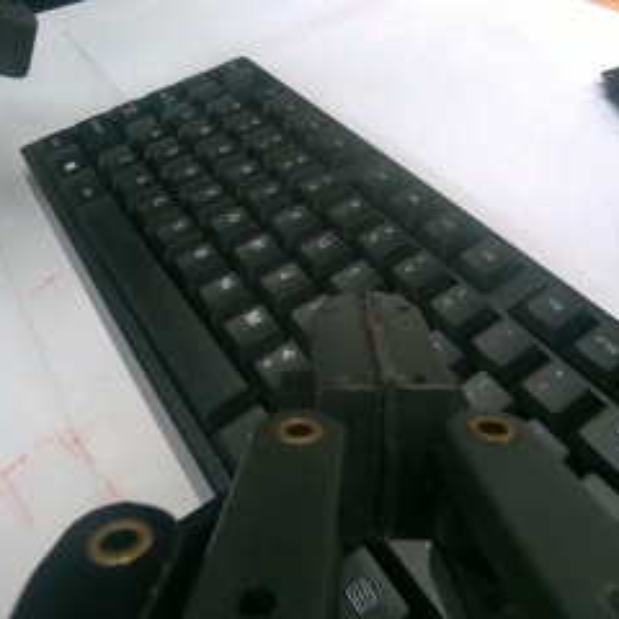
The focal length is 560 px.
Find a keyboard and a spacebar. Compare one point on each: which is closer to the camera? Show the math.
Keyboard: pixel (233, 212), depth ≈ 21.3 cm
Spacebar: pixel (210, 385), depth ≈ 16.6 cm
Compare the depths: 16.6 < 21.3
Closer: spacebar
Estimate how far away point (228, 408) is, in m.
0.162
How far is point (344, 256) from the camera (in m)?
0.195
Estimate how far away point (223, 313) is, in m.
0.184
